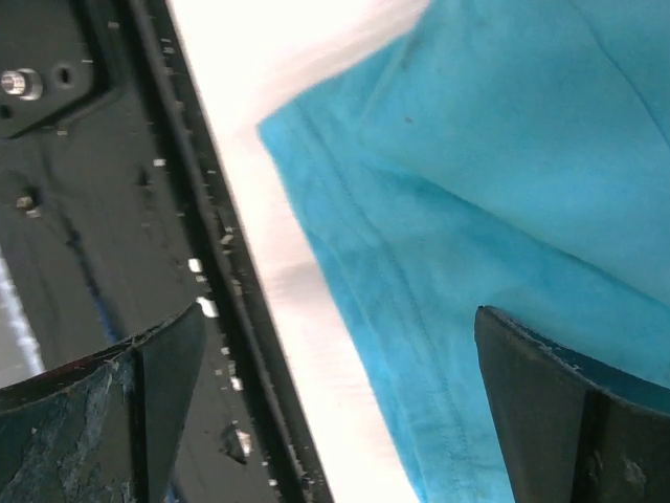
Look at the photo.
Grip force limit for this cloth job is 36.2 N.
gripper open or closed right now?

Open.

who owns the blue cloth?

Can't tell from the photo.

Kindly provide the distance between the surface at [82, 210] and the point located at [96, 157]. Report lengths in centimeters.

2.6 cm

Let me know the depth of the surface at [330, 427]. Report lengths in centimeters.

18.5 cm

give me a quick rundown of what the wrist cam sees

A blue cloth with a stitched hem lies on a pale surface, with some folds in it. To the left is a dark, worn-looking area with metal fasteners and a black strip along its edge. Two dark gripper fingers show at the bottom of the frame.

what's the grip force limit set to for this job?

The grip force limit is 36.2 N.

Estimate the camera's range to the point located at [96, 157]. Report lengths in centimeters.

19.9 cm

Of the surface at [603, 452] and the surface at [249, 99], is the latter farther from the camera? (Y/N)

Y

